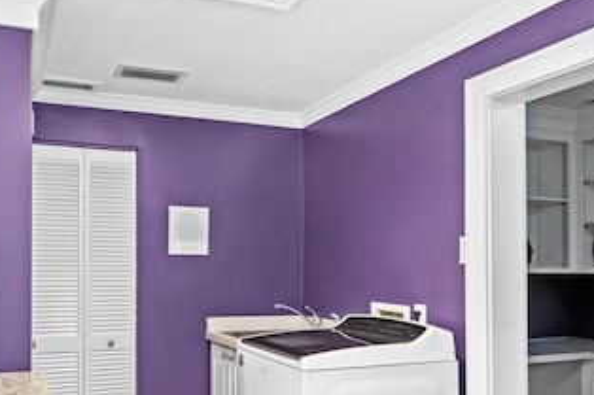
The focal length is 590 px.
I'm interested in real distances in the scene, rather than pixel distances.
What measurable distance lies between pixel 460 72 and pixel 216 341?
1.84m

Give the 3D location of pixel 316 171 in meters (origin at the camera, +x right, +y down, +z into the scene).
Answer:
(0.10, -0.15, 3.64)

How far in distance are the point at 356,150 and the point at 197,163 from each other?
94cm

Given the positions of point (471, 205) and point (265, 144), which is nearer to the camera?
point (471, 205)

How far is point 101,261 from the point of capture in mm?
3155

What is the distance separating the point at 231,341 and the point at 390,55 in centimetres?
159

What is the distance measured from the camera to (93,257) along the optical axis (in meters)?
3.14

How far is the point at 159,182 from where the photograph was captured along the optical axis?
3.39 meters

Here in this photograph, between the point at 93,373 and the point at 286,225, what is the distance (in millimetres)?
1473

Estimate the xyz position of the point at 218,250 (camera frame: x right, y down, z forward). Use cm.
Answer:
(-48, 32, 350)

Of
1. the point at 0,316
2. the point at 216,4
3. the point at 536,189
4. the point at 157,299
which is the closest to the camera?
the point at 0,316

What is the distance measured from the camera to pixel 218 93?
3346 millimetres

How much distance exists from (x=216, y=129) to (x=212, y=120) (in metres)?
0.06

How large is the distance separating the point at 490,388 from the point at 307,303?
148cm

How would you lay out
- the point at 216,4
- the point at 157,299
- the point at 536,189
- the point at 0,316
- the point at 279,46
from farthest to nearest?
the point at 536,189 > the point at 157,299 > the point at 279,46 > the point at 216,4 > the point at 0,316

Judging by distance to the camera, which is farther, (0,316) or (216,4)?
(216,4)

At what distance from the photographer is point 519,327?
244cm

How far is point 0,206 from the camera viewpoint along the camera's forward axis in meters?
1.96

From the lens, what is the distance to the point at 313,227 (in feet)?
11.9

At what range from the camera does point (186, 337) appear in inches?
132

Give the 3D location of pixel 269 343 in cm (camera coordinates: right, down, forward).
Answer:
(-12, 60, 237)

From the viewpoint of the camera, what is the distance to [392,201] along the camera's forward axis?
2.95 m

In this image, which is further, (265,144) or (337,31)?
(265,144)
